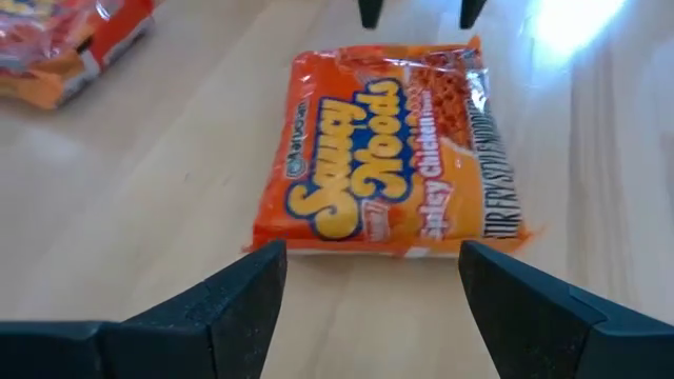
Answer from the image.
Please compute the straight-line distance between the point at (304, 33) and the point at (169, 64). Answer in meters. I'd say 0.108 m.
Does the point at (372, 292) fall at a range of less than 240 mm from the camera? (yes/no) yes
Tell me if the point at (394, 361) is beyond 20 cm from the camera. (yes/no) no
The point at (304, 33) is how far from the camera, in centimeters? I'd estimate 27.4 cm.
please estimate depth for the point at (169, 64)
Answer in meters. That's 0.260 m.
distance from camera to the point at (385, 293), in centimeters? Approximately 16.7 cm.
